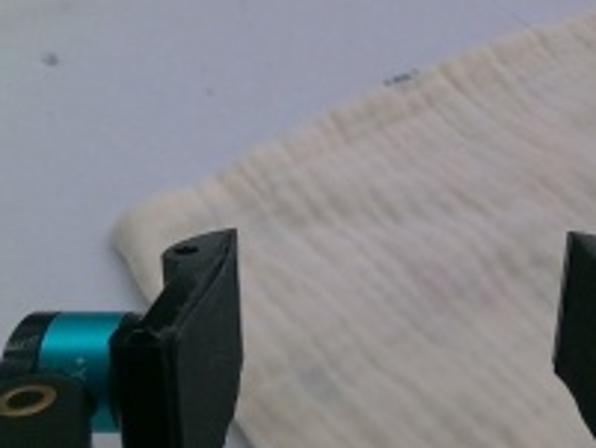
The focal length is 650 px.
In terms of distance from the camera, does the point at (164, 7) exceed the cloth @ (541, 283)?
yes
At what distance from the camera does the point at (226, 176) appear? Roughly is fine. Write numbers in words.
eight inches
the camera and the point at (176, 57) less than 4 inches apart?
no
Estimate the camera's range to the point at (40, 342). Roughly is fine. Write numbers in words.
three inches
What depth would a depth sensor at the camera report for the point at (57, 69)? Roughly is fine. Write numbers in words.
nine inches
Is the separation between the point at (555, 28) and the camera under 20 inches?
yes
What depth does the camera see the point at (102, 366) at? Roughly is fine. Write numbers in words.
three inches
